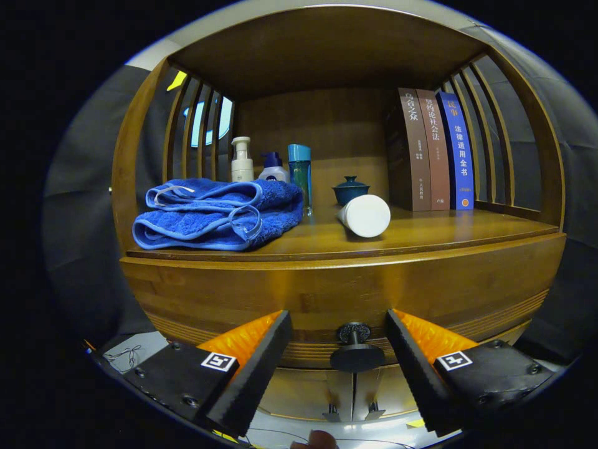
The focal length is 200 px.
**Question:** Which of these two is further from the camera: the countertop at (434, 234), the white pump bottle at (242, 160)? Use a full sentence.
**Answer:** From the camera's viewpoint, the farther of the countertop at (434, 234) and the white pump bottle at (242, 160) is the white pump bottle.

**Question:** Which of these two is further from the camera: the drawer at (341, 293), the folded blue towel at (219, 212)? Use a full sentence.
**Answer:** From the camera's viewpoint, the farther of the drawer at (341, 293) and the folded blue towel at (219, 212) is the folded blue towel.

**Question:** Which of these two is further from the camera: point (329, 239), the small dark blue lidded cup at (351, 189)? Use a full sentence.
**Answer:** From the camera's viewpoint, the farther of point (329, 239) and the small dark blue lidded cup at (351, 189) is the small dark blue lidded cup at (351, 189).

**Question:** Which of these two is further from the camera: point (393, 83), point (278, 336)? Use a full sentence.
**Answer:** From the camera's viewpoint, the farther of point (393, 83) and point (278, 336) is point (393, 83).

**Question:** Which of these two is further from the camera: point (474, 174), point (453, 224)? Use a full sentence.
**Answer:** From the camera's viewpoint, the farther of point (474, 174) and point (453, 224) is point (474, 174).

